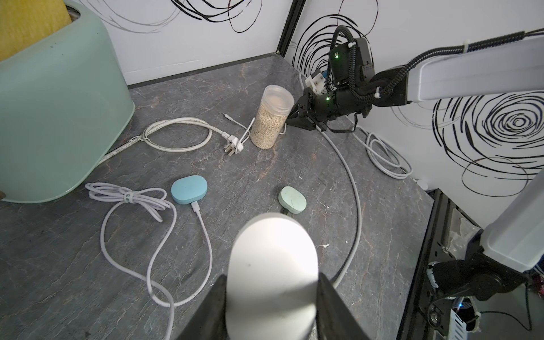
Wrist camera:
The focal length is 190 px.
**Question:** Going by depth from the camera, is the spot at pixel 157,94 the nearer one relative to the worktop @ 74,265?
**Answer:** No.

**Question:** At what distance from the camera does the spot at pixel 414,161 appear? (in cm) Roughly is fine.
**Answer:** Approximately 63 centimeters.

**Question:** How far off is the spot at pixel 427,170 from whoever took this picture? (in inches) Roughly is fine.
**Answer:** Estimated at 24 inches.

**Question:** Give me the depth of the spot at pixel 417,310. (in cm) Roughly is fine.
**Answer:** Maybe 38 centimeters.

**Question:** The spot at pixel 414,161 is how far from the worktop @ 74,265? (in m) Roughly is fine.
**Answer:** Roughly 0.84 meters in a straight line.

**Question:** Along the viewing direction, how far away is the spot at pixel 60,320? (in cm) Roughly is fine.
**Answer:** Looks like 23 centimeters.

